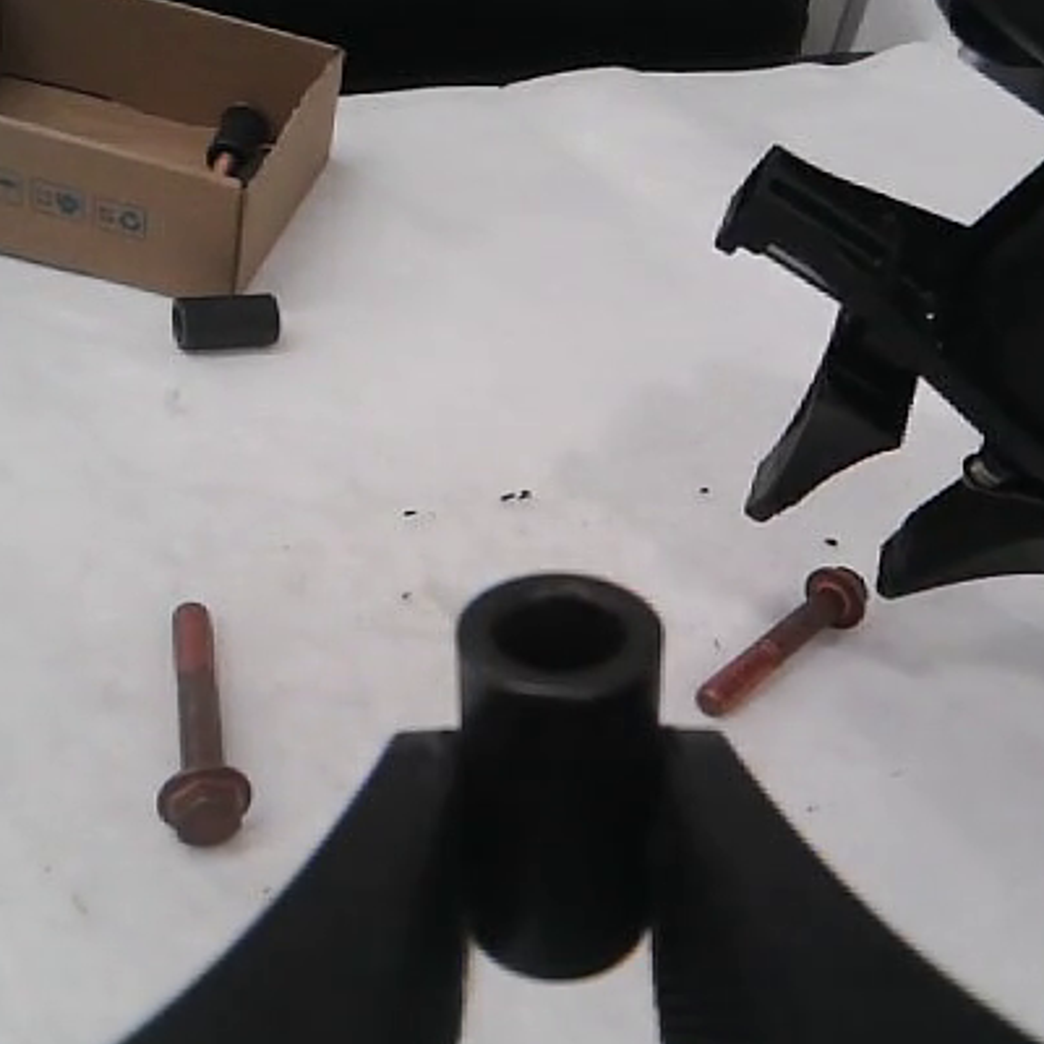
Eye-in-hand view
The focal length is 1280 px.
Any idea how wide the upright sleeve is in cm?
1.7 cm
how long is the upright sleeve
A: 3.5 cm
B: 0.9 cm
C: 2.3 cm
D: 1.4 cm
A: 3.5 cm
